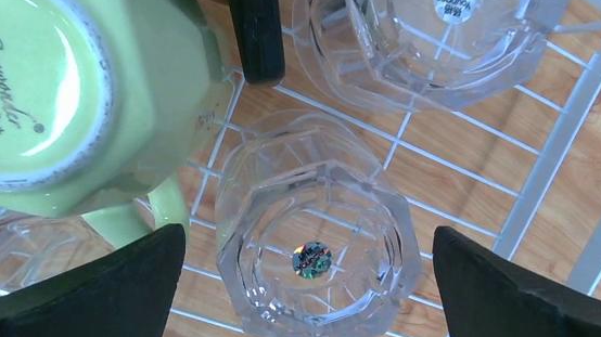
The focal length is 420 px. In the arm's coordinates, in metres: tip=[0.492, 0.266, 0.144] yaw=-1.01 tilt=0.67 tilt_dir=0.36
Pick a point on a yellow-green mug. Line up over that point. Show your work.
Yellow-green mug: pixel (107, 80)
Going straight down, the gripper lands at: (307, 237)
Gap right in the image ≈ -0.047 m
Gap up in the image ≈ 0.052 m
Image right, in the arm's axes = (cos(yaw), sin(yaw)) = (cos(-1.01), sin(-1.01)) = (0.532, -0.847)
Image up, in the arm's axes = (-sin(yaw), cos(yaw)) = (0.847, 0.532)
Move = gap right × image right + gap up × image up = -0.047 × (0.532, -0.847) + 0.052 × (0.847, 0.532) = (0.019, 0.067) m
New position = tip + move = (0.492, 0.266) + (0.019, 0.067) = (0.511, 0.333) m
Distance to move = √(0.019² + 0.067²) = 0.070 m
Lined up before the move (within 0.02 m)? 0.070 ≥ 0.02, so no
